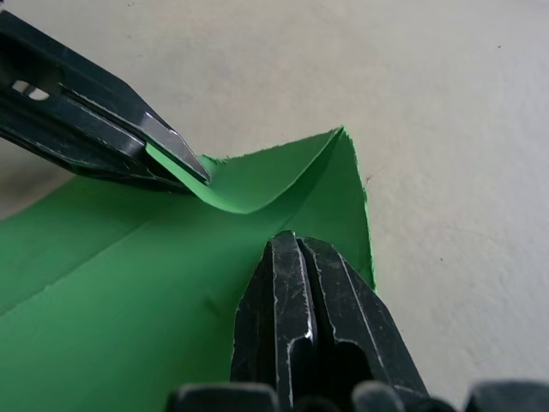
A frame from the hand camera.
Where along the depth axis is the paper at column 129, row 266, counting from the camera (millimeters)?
About 108 mm.
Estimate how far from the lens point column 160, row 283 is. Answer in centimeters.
Estimated at 10 cm.
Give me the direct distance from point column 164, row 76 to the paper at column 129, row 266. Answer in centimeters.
Looks like 9 cm.
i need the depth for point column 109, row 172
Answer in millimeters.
I'd say 105 mm.
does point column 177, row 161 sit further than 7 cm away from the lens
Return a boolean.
true
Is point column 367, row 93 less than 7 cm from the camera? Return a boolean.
false
